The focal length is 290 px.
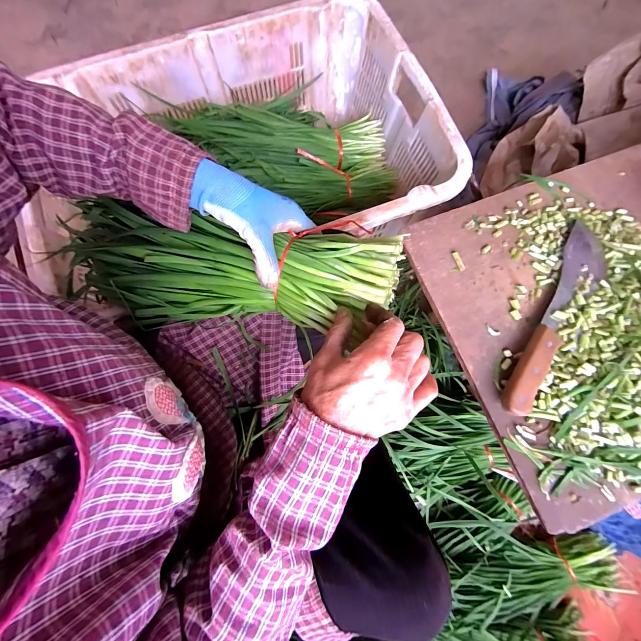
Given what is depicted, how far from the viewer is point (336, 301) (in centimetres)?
28.1

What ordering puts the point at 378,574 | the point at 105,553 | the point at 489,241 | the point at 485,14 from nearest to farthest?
1. the point at 105,553
2. the point at 378,574
3. the point at 489,241
4. the point at 485,14

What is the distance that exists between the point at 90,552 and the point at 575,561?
82.6 cm

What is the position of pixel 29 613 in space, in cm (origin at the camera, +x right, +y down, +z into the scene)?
(-16.0, 16.1, 15.8)

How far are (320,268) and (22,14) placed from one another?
57.32 inches

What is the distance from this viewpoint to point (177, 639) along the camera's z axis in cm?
19.7

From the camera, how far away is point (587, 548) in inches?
23.28

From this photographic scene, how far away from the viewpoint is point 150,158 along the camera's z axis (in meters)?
0.25

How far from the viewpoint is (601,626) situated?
596 mm

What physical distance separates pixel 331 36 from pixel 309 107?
0.475 feet

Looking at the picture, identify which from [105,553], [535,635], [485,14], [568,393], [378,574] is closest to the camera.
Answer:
[105,553]

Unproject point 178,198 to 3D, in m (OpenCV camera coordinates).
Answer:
(-0.137, -0.117, 0.272)

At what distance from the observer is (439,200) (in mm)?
455

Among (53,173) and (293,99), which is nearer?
(53,173)

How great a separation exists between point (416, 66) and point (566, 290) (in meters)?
0.45

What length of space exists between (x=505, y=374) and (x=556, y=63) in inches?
47.32

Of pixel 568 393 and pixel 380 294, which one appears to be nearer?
pixel 380 294

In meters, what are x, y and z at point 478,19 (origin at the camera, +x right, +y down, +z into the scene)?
(0.554, -1.053, 0.995)

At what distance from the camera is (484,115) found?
91.9cm

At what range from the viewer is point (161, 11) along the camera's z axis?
2.909 feet

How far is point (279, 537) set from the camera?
0.20m

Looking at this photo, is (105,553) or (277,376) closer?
(105,553)

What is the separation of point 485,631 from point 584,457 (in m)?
0.45
